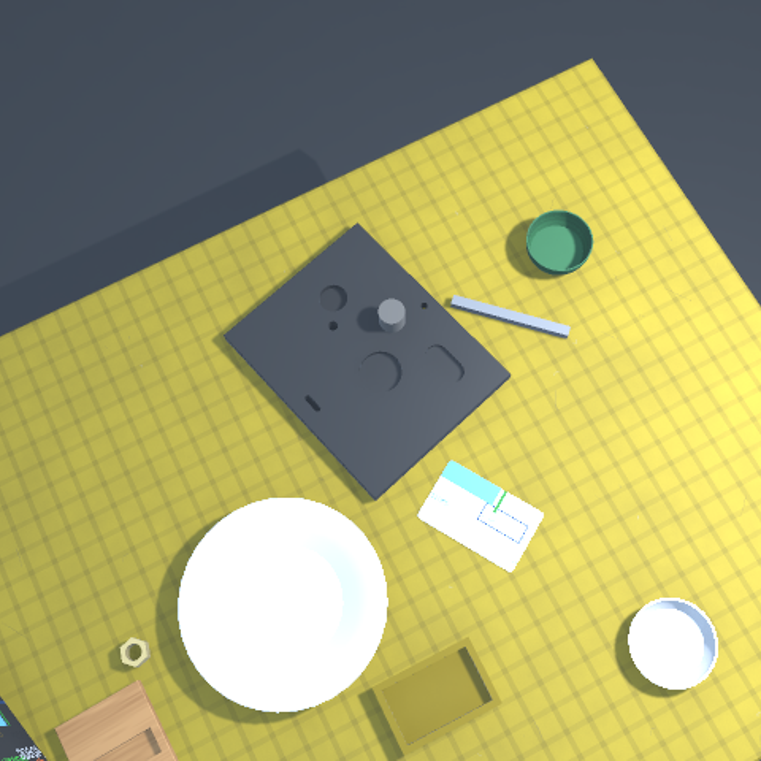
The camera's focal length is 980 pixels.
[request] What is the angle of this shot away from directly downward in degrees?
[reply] 17 deg
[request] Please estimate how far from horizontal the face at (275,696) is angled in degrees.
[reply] 26 deg
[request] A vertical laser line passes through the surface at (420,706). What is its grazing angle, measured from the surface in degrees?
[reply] 90 deg
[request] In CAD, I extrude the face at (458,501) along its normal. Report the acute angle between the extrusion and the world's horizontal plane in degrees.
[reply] 90 deg
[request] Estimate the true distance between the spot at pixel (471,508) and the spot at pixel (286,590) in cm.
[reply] 16 cm
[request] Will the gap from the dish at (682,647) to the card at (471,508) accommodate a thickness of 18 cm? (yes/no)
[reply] no
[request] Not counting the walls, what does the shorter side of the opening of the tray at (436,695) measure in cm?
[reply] 4 cm
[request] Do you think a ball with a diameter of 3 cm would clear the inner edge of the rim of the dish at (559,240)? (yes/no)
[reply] yes
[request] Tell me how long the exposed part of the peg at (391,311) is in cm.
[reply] 2 cm
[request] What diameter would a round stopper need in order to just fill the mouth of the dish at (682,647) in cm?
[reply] 6 cm
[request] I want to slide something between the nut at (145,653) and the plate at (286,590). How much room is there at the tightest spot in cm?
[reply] 3 cm
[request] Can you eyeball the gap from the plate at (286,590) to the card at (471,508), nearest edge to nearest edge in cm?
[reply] 5 cm
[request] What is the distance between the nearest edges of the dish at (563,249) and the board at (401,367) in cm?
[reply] 8 cm
